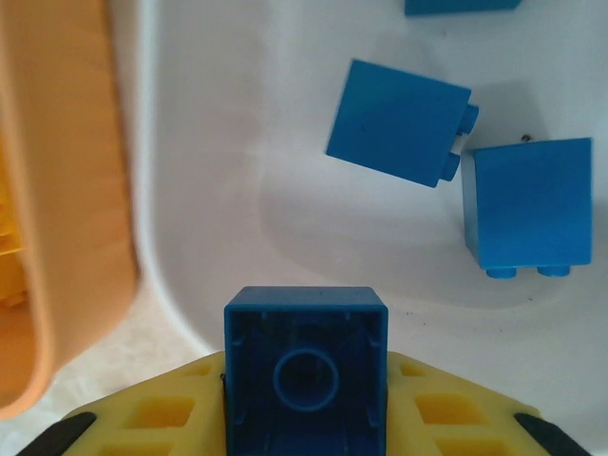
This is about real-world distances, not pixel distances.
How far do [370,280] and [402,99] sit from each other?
0.079 meters

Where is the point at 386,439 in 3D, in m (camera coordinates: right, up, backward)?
(0.016, -0.039, -0.070)

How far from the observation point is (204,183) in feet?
0.443

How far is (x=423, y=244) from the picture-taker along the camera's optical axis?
0.155m

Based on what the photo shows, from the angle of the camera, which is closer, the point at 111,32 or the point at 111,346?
the point at 111,32

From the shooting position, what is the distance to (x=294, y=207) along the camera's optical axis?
0.166 m

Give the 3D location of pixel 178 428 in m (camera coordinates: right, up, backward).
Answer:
(-0.020, -0.031, -0.059)

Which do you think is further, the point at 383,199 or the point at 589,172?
the point at 383,199

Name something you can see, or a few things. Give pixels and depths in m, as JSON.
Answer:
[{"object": "blue lego", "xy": [306, 370], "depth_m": 0.075}, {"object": "white tub", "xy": [218, 142], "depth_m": 0.140}]

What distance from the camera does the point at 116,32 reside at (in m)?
0.172

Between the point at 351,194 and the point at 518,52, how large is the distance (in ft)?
0.259

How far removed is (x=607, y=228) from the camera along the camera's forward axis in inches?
5.33

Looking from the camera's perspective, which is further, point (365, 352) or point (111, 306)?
point (111, 306)

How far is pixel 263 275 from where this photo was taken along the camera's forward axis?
0.578ft

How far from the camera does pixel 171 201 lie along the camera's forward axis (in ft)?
0.392

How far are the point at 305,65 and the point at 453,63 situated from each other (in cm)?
5.7

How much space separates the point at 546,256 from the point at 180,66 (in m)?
0.127

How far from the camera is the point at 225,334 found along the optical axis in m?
0.073
